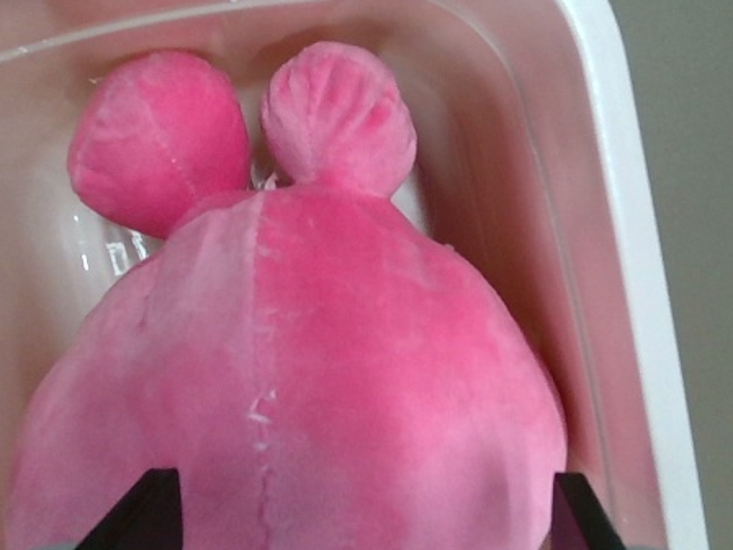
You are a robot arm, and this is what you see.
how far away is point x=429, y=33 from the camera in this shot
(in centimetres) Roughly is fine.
Around 23 centimetres.

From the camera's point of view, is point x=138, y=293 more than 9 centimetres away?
yep

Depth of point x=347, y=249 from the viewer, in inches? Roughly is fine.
Roughly 7 inches.

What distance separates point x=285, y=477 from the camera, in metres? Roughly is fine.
It's about 0.15 metres away.

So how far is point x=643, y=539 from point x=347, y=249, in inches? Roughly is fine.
Best guess: 5 inches.

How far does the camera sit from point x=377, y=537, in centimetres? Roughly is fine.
It's 16 centimetres away.

